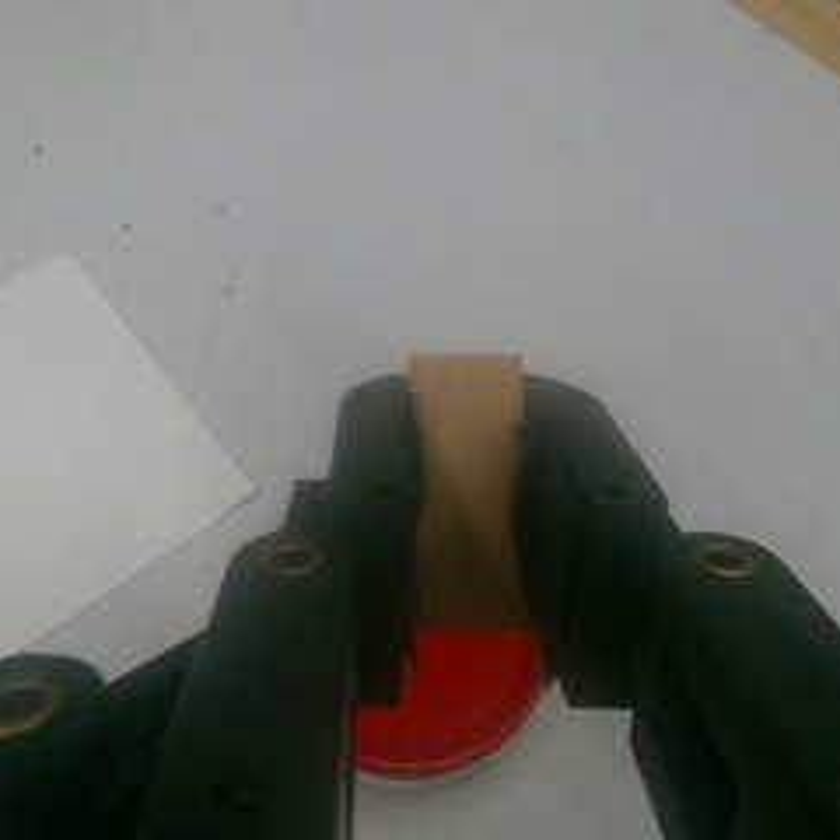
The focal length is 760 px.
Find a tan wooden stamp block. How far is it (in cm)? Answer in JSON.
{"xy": [467, 460], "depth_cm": 10.0}
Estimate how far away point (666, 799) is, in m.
0.068
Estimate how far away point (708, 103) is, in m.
0.331
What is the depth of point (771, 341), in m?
0.268
